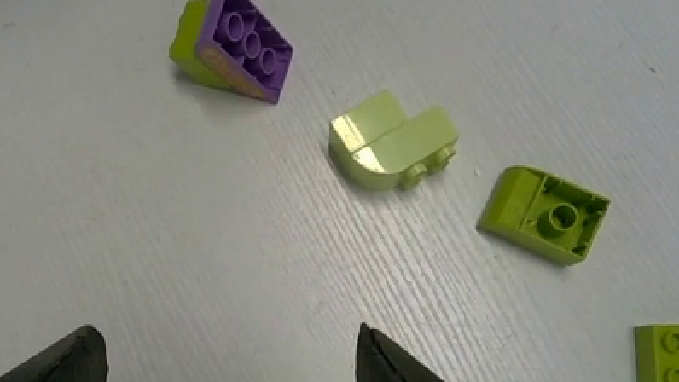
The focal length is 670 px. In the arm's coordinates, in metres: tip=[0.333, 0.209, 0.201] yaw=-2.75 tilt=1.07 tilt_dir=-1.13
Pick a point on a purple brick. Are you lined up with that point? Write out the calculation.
Purple brick: at (241, 45)
Going straight down, the gripper lands at: (275, 372)
Error right in the picture ≈ -0.015 m
Error up in the picture ≈ 0.153 m
Picture right, in the arm's axes = (cos(yaw), sin(yaw)) = (cos(-2.75), sin(-2.75)) = (-0.924, -0.382)
Picture up, in the arm's axes = (-sin(yaw), cos(yaw)) = (0.382, -0.924)
Move = error right × picture right + error up × picture up = -0.015 × (-0.924, -0.382) + 0.153 × (0.382, -0.924) = (0.072, -0.136) m
Goal = tip + move = (0.333, 0.209) + (0.072, -0.136) = (0.405, 0.073) m
Length of the move = √(0.072² + (-0.136)²) = 0.154 m
Lined up (within 0.02 m)? 0.154 ≥ 0.02, so no
